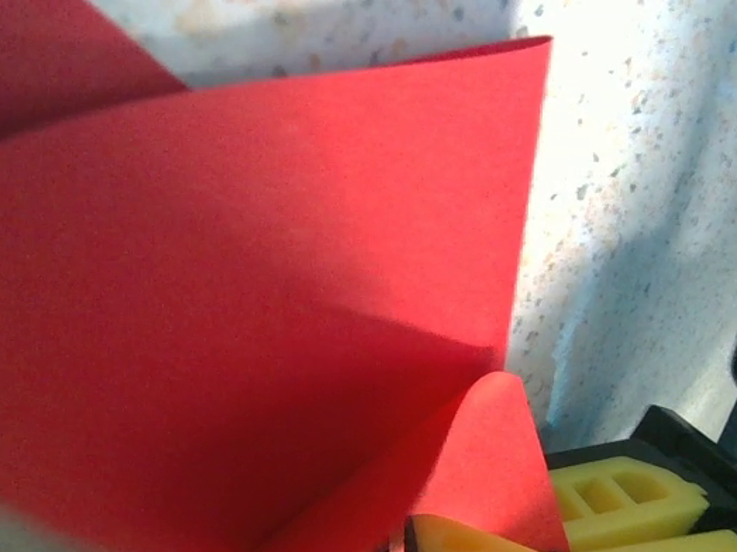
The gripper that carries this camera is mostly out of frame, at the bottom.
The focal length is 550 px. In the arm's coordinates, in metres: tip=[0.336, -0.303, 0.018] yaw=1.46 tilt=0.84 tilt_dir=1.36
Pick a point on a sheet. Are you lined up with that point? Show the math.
Sheet: pixel (220, 282)
Going straight down, the gripper lands at: (369, 519)
Error right in the image ≈ -0.020 m
Error up in the image ≈ 0.054 m
Image right, in the arm's axes = (cos(yaw), sin(yaw)) = (cos(1.46), sin(1.46)) = (0.111, 0.994)
Image up, in the arm's axes = (-sin(yaw), cos(yaw)) = (-0.994, 0.111)
Move = error right · image right + error up · image up = -0.020 · (0.111, 0.994) + 0.054 · (-0.994, 0.111) = (-0.056, -0.014) m
New position = tip + move = (0.336, -0.303) + (-0.056, -0.014) = (0.280, -0.317) m
Distance to move = √((-0.056)² + (-0.014)²) = 0.058 m
Lined up (within 0.02 m)? 0.058 ≥ 0.02, so no
